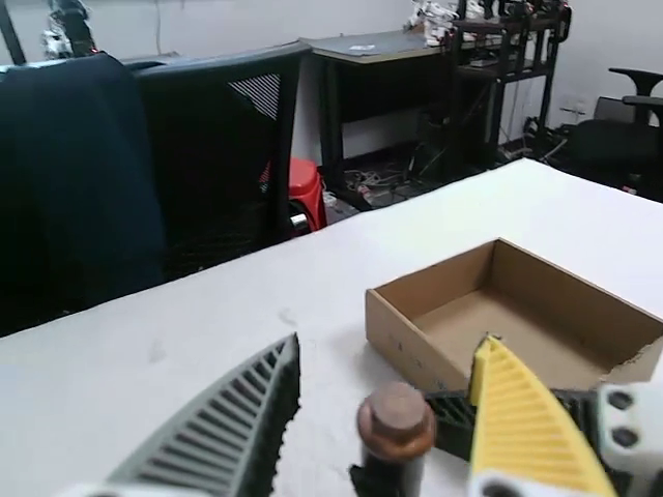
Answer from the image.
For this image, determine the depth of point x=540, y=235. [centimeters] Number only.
53.4
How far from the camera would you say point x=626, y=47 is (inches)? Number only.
93.7
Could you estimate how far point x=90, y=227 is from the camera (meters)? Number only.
0.475
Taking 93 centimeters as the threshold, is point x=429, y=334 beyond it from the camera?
nope
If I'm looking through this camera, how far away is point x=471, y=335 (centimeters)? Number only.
38.7
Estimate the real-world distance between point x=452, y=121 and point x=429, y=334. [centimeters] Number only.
230.0
